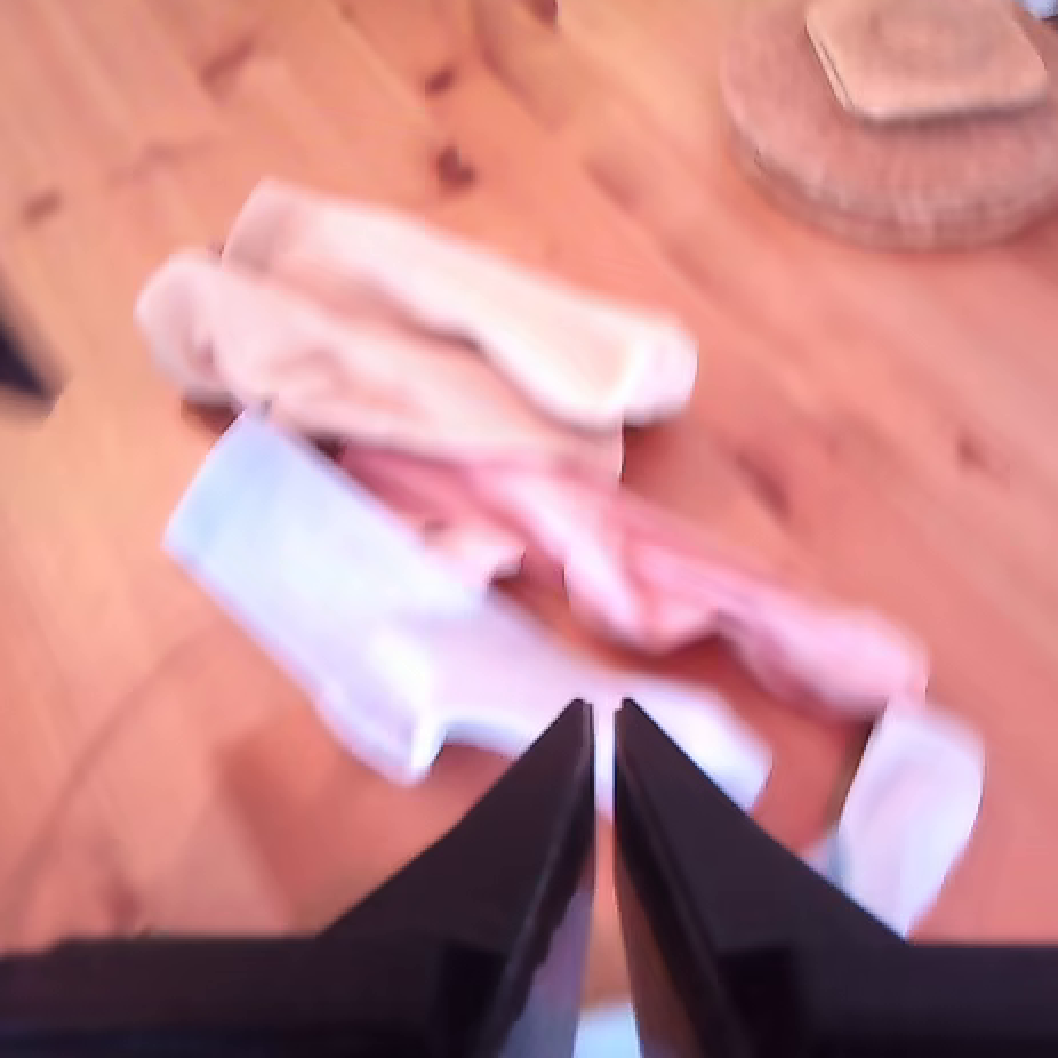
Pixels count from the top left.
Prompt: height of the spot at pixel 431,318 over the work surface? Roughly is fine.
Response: 1 inch

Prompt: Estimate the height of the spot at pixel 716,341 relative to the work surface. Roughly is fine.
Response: 0 inches

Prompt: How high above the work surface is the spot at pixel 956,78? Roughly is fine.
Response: 2 inches

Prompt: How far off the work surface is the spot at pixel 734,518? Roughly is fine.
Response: 0 inches

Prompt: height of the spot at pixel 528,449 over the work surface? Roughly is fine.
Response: 1 inch

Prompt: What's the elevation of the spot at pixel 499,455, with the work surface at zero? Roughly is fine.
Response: 1 inch

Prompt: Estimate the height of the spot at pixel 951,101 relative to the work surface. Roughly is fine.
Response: 2 inches

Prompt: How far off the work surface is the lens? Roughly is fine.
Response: 14 inches

